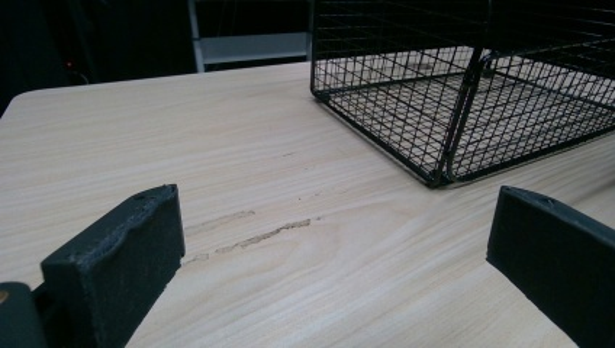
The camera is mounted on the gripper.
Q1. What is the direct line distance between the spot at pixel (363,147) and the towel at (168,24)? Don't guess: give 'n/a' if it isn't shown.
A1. n/a

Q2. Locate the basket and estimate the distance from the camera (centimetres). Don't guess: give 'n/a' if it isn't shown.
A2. (466,94), 20.4 cm

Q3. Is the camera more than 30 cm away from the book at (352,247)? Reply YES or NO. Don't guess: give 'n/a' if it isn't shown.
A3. n/a

